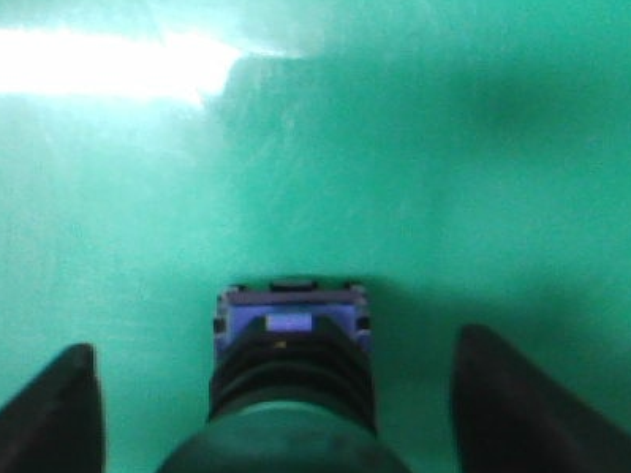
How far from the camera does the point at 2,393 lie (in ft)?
0.567

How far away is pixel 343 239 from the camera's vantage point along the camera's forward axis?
0.558 ft

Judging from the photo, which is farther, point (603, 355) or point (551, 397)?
point (603, 355)

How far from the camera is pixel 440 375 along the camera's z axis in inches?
6.93

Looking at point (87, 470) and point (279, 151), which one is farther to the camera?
point (279, 151)

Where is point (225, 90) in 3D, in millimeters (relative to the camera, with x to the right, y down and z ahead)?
(-19, -31, 164)

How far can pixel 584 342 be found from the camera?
0.573 ft

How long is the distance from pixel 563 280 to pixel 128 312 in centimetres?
9.4

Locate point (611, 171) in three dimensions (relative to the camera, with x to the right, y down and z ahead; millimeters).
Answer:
(62, -14, 169)

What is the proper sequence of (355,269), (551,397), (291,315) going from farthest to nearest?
(355,269), (291,315), (551,397)

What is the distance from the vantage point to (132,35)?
161 millimetres

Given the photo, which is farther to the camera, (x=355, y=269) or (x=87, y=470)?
(x=355, y=269)

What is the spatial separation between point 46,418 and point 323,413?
0.035 meters

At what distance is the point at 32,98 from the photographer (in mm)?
163

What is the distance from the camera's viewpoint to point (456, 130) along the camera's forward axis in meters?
0.167

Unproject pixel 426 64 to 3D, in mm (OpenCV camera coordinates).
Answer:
(23, -37, 165)

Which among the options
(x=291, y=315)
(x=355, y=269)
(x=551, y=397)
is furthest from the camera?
(x=355, y=269)

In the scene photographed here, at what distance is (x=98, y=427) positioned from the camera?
0.363ft

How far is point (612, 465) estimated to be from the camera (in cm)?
8.1

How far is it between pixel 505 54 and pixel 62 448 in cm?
11.8

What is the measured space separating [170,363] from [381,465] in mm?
82
